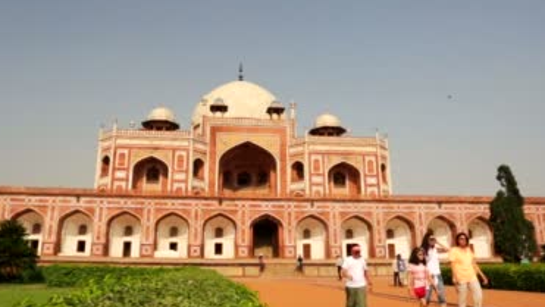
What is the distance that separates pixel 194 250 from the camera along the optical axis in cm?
2806

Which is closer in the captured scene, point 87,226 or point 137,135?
point 87,226

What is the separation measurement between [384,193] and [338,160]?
4.36 metres

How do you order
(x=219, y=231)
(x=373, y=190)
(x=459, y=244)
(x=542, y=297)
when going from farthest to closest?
1. (x=373, y=190)
2. (x=219, y=231)
3. (x=542, y=297)
4. (x=459, y=244)

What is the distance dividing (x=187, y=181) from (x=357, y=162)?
535 inches

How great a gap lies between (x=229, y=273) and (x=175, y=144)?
525 inches

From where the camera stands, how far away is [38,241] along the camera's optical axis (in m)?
28.2

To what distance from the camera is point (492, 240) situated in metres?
30.7

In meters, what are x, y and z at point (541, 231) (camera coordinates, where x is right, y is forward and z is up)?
(18.28, 31.50, -5.31)

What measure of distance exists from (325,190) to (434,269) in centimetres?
2664

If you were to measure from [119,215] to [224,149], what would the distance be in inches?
396

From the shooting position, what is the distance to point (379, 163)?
36759mm

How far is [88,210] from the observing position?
92.2 feet

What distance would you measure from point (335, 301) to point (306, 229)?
18846mm

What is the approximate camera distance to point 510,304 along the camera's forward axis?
36.9 feet

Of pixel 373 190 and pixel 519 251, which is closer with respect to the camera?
pixel 519 251

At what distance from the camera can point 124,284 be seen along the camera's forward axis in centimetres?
541

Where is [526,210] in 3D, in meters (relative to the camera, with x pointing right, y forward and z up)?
(17.30, 31.48, -3.92)

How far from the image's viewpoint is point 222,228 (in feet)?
99.8

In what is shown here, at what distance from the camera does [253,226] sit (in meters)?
32.2

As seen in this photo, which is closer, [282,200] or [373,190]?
[282,200]

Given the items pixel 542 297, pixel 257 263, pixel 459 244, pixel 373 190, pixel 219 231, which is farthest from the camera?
pixel 373 190

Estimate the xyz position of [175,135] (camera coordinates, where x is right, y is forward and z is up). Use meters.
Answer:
(-7.56, 34.88, 1.35)
